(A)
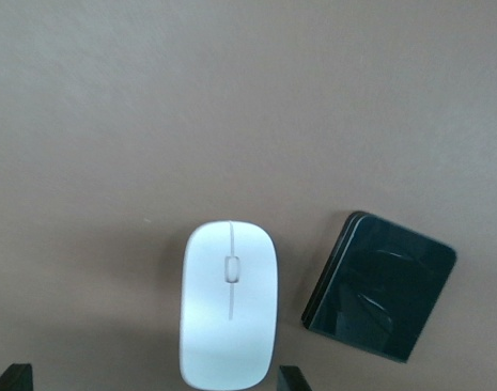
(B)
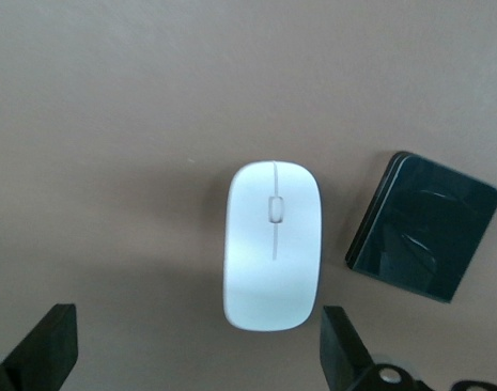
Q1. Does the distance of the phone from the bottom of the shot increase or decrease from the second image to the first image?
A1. decrease

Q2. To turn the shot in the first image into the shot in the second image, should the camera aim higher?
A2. no

